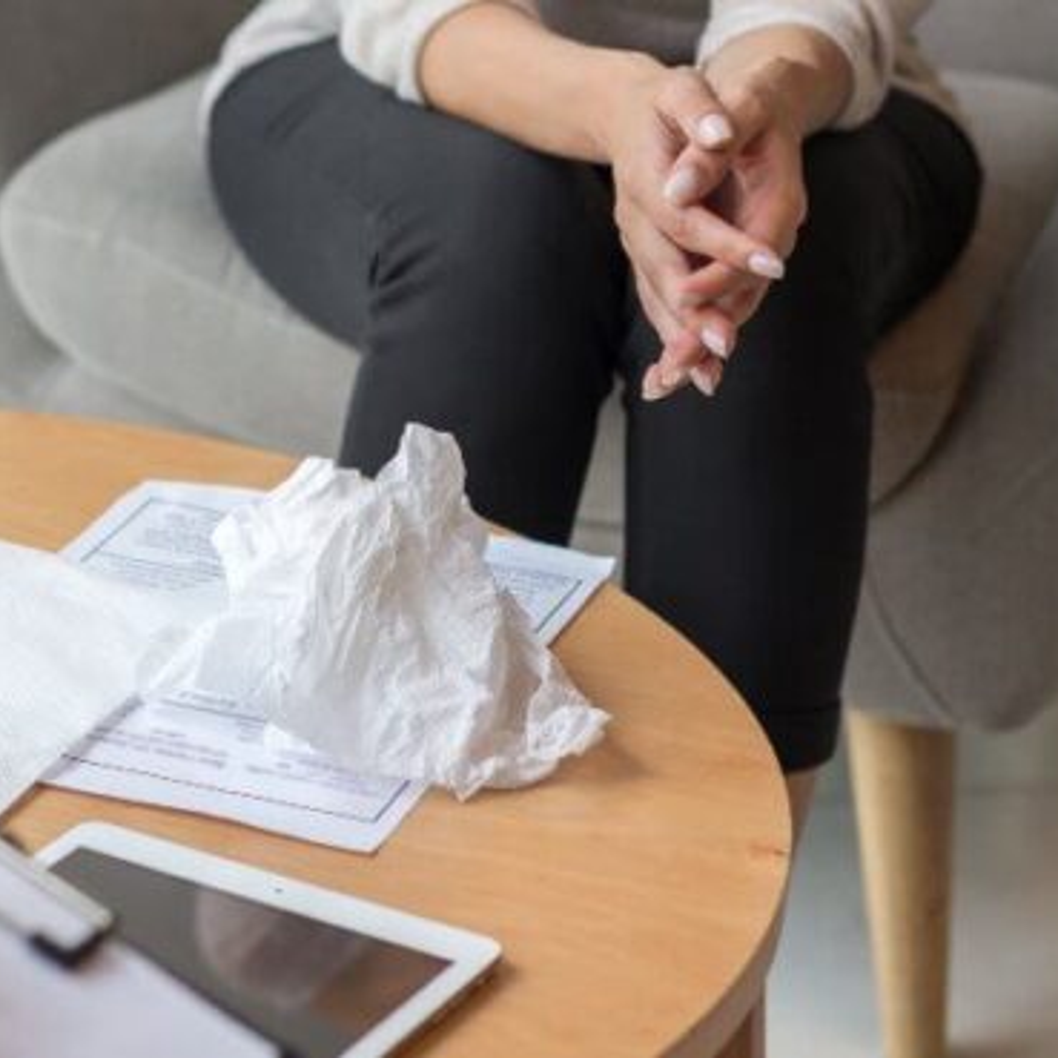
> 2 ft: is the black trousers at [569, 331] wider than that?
no
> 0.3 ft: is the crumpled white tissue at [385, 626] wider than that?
yes
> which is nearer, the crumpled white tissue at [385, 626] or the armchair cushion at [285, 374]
the crumpled white tissue
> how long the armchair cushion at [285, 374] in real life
around 1.9 ft
